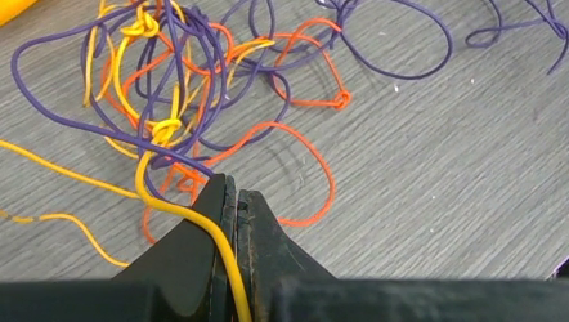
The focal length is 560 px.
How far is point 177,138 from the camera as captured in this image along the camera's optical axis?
26.5cm

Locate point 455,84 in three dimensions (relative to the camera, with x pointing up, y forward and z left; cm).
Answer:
(4.4, 32.1, -9.6)

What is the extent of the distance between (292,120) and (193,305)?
22.1 centimetres

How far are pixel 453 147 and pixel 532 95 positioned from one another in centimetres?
6.6

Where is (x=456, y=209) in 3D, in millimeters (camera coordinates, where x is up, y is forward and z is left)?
(-25, 301, -90)

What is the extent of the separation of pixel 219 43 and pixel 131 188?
8.4 centimetres

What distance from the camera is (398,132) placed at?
0.993 feet

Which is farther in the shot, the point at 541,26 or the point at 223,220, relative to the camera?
the point at 541,26

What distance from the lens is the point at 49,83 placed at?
10.04 inches

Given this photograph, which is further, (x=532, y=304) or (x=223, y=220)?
(x=223, y=220)

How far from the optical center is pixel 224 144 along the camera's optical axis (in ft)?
0.895

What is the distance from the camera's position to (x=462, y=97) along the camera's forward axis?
1.050 feet

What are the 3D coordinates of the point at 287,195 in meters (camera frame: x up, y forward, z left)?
(-0.016, 0.276, -0.001)

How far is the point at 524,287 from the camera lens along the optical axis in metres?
0.036

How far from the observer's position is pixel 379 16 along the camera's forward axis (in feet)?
1.043

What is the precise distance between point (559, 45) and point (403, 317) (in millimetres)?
365

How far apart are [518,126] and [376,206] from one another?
0.104 m

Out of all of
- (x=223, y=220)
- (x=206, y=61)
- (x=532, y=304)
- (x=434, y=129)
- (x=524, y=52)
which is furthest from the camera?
(x=524, y=52)

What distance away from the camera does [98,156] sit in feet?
0.832

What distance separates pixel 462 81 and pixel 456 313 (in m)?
0.307

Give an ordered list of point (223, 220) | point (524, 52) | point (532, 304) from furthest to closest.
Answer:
point (524, 52) > point (223, 220) > point (532, 304)

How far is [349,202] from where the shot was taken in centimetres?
28.4

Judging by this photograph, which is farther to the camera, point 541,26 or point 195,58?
point 541,26
